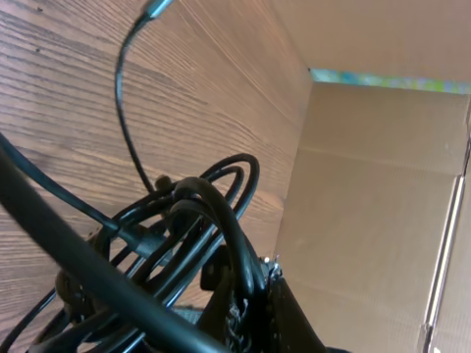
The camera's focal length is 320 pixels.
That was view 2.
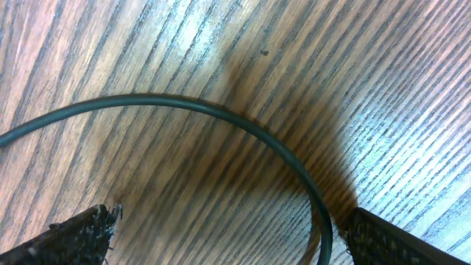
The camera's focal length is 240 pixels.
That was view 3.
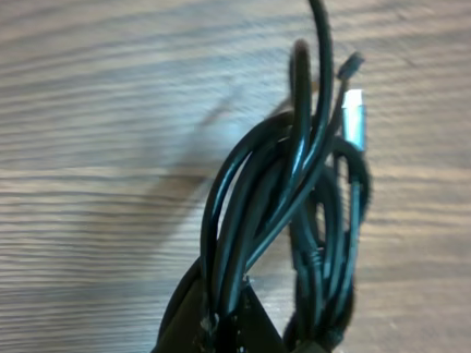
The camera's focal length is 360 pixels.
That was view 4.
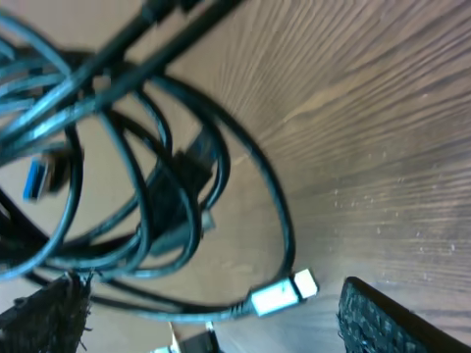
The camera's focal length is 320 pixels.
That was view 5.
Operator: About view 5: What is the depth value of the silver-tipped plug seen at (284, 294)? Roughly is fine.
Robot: ~12 centimetres.
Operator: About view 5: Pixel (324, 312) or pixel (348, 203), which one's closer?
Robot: Pixel (348, 203).
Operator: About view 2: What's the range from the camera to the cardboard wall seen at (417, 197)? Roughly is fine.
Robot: ~80 centimetres.
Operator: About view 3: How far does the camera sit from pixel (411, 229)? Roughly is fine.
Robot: ~10 centimetres.
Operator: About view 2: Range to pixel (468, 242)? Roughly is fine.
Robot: ~74 centimetres.
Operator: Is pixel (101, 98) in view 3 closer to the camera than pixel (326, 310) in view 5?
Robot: Yep.
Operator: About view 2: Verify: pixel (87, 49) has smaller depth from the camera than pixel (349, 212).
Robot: Yep.
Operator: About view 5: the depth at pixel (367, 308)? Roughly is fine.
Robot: ~8 centimetres.
